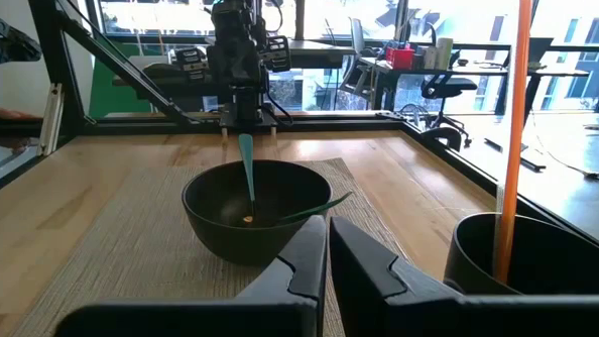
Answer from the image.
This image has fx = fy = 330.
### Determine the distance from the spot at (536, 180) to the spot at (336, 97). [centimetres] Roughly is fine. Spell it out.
one hundred ninety-one centimetres

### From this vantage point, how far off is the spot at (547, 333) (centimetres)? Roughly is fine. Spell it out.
four centimetres

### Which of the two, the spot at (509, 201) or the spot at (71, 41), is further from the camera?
the spot at (71, 41)

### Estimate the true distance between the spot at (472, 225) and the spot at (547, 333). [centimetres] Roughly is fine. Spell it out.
nineteen centimetres

